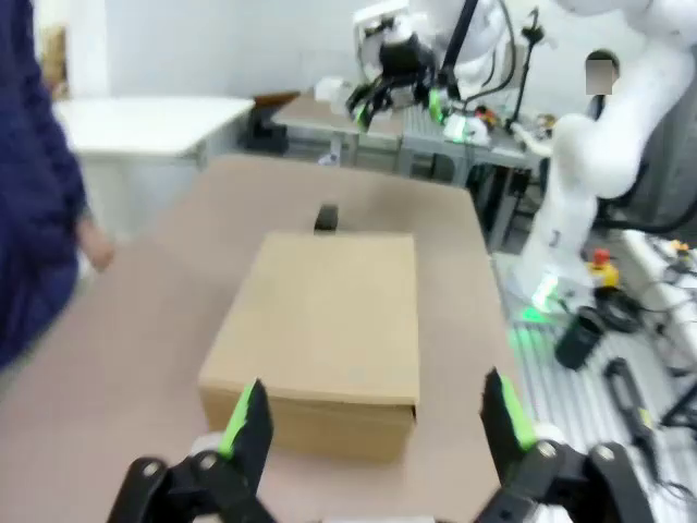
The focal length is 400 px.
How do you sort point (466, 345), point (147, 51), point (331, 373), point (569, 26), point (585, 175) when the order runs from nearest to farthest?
1. point (331, 373)
2. point (466, 345)
3. point (585, 175)
4. point (147, 51)
5. point (569, 26)

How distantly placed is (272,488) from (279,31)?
10.389 feet

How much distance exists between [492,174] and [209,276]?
1921 millimetres

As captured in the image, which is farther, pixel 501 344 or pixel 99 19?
pixel 99 19

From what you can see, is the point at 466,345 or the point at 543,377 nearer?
the point at 466,345

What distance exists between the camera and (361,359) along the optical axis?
1.055 ft

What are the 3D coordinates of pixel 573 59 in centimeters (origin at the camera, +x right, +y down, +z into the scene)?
(182.4, -168.9, 252.6)

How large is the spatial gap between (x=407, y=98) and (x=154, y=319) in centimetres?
43.5

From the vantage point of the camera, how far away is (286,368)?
315mm

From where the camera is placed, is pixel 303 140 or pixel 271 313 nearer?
pixel 271 313

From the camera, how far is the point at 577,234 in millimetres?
682

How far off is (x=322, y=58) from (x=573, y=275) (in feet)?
8.98

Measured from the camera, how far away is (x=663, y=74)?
0.40 meters

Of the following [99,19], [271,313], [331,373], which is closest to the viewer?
[331,373]

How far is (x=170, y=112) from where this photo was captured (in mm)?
1171

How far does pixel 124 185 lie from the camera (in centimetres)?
168.4

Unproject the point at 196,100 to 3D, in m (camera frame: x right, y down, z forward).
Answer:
(-0.565, -0.620, 1.308)

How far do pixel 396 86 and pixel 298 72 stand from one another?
2.78 m

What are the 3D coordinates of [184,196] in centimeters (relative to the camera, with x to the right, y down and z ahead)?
(-31.5, -13.6, 70.8)

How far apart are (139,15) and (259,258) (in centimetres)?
194.3

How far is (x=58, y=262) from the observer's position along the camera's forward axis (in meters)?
0.46

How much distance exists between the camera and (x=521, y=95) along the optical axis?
1906mm

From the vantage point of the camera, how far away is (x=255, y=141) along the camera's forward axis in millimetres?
2924
